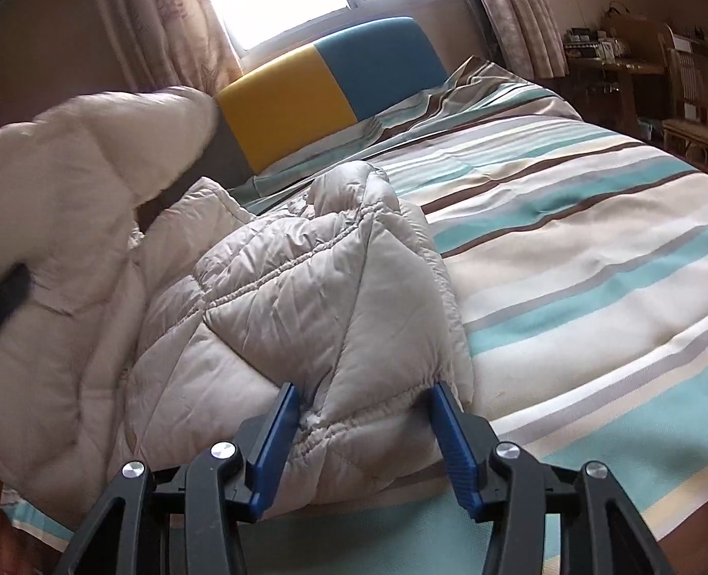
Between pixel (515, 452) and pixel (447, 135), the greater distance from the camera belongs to pixel (447, 135).
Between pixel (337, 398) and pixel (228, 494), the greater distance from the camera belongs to pixel (337, 398).
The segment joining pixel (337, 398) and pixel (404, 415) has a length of 26 mm.
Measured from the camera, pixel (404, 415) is 110 mm away.
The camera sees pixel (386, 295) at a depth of 124 mm.
